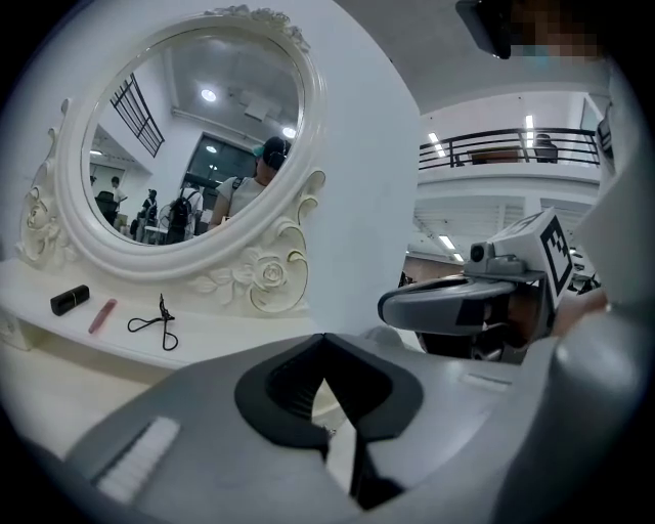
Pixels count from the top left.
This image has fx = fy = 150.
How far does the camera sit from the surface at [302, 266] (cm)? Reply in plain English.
Relative to the camera, the surface at [302, 266] sits at a depth of 31.3 centimeters.

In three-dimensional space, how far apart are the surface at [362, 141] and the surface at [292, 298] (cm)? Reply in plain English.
The 3D distance between the surface at [362, 141] and the surface at [292, 298] comes to 50.3 centimeters.

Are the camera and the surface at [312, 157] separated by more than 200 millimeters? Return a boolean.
true

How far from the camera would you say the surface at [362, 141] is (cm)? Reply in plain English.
Looking through the camera, the surface at [362, 141] is about 41.3 centimeters away.

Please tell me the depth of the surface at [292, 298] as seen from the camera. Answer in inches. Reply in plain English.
Relative to the camera, the surface at [292, 298] sits at a depth of 12.3 inches.

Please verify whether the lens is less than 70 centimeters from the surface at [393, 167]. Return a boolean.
true

